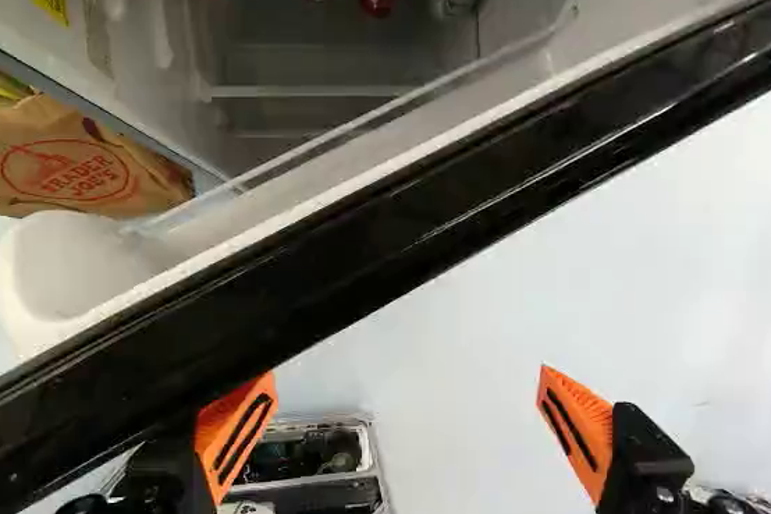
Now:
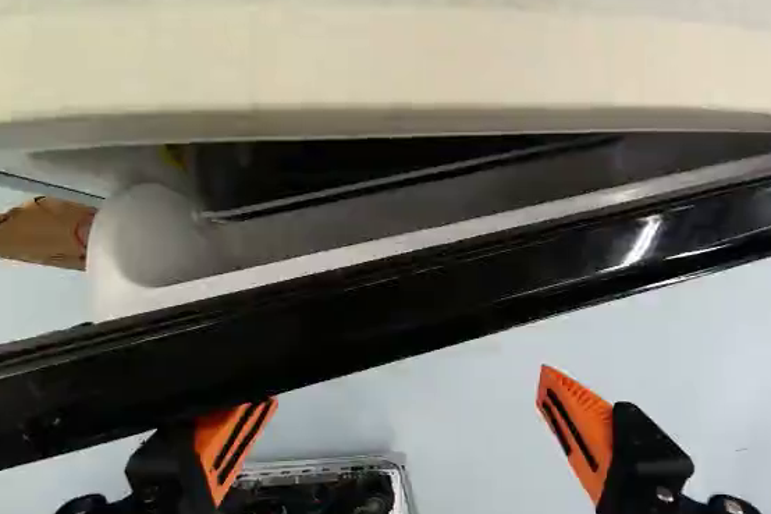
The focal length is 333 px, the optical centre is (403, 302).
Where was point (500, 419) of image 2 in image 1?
[469, 377]
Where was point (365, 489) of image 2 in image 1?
[332, 445]
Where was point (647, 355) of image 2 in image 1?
[613, 313]
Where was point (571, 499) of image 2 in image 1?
[538, 454]
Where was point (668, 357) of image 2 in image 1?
[633, 315]
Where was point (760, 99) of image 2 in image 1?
out of view
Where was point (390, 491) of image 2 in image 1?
[357, 446]
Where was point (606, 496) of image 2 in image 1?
on the gripper
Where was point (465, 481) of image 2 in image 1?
[435, 438]
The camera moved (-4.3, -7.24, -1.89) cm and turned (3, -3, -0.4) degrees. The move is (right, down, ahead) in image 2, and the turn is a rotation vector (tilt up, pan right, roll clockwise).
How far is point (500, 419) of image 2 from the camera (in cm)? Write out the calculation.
In image 1: (469, 377)
Lens distortion: small
Without the rotation = (469, 377) rotated by (-3, 3, 0.4) degrees = (488, 397)
Parallax in y = 397 - 419 = -22 px
Pixels from centre = 397 - 302 = 95 px
Depth = (focal length · move down - pixels from centre · move ahead) / parallax = (333 · (-7.24) - 95 · (-1.89)) / (-22) = (-2410.92 - (-179.55)) / (-22) = -2231.37 / (-22) = 101.4 cm
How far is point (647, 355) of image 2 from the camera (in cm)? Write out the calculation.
In image 1: (613, 313)
Lens distortion: small
Without the rotation = (613, 313) rotated by (-3, 3, 0.4) degrees = (639, 333)
Parallax in y = 333 - 355 = -22 px
Pixels from centre = 333 - 302 = 31 px
Depth = (focal length · move down - pixels from centre · move ahead) / parallax = (333 · (-7.24) - 31 · (-1.89)) / (-22) = (-2410.92 - (-58.59)) / (-22) = -2352.33 / (-22) = 106.9 cm
